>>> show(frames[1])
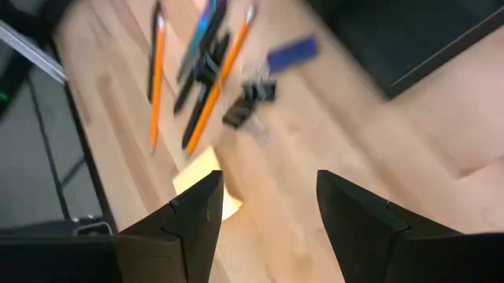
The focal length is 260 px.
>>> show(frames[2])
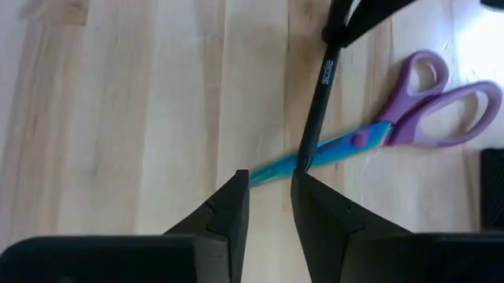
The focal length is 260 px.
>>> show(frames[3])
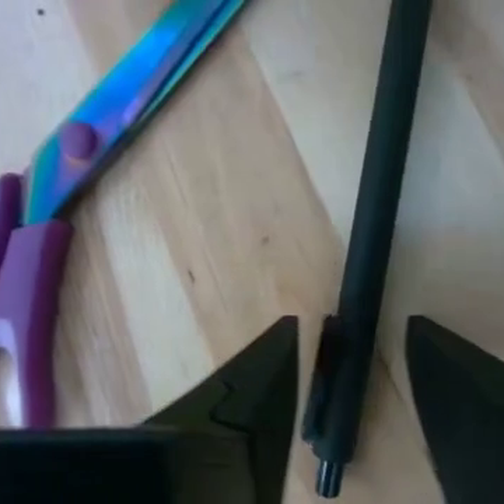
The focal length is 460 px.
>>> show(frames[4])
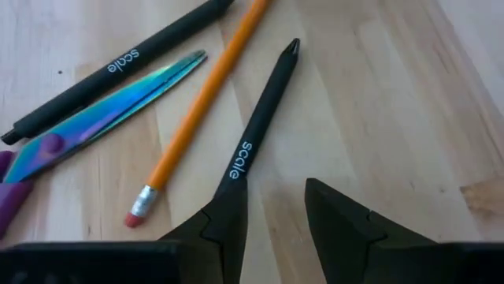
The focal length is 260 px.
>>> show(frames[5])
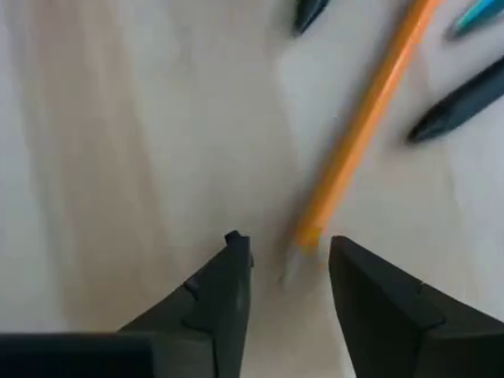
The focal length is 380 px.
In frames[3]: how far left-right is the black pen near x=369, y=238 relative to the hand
right by 3 mm
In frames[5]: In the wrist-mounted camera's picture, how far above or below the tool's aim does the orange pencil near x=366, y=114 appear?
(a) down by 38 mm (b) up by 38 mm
(b) up by 38 mm
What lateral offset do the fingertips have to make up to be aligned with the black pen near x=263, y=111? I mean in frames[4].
left by 5 mm
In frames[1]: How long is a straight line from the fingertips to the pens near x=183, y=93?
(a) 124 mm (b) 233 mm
(b) 233 mm
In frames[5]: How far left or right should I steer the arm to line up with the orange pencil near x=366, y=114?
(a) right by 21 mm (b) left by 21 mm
(a) right by 21 mm
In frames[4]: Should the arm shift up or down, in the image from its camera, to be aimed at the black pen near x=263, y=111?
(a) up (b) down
(a) up
